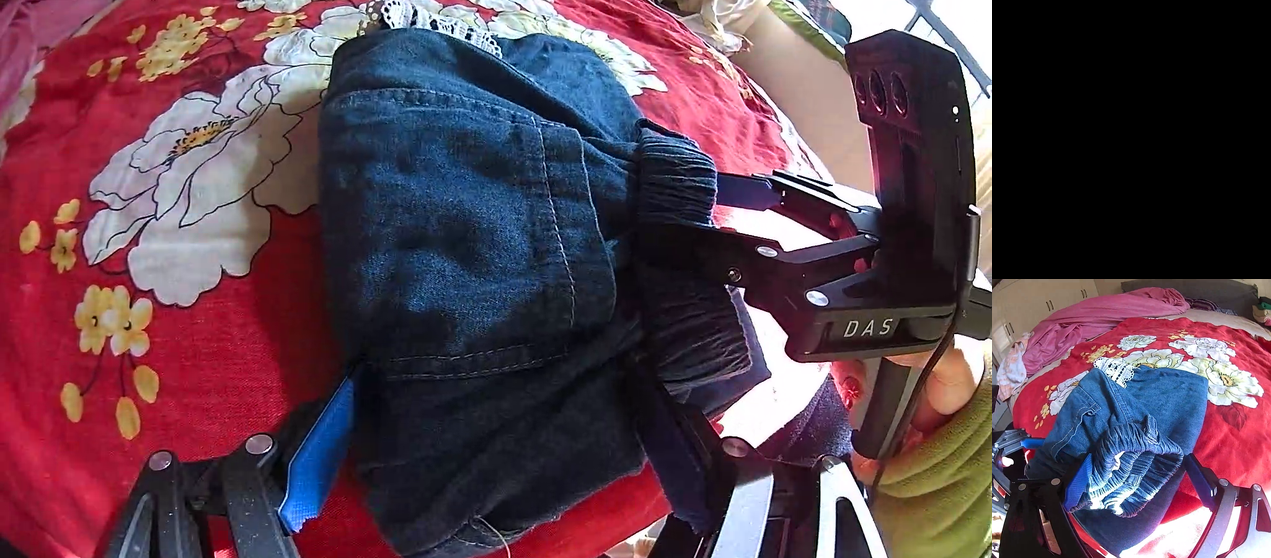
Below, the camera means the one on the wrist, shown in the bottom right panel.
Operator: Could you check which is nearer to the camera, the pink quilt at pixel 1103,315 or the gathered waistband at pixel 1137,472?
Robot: It looks like the gathered waistband is nearer.
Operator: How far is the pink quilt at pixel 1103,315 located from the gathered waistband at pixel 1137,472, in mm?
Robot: ~797 mm
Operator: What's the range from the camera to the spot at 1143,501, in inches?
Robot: The depth is 3.6 in.
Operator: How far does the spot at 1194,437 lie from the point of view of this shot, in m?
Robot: Looks like 0.119 m.
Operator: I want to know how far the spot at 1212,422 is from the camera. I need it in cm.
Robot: Close to 13.2 cm.
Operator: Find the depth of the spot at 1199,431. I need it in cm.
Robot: 12.4 cm.
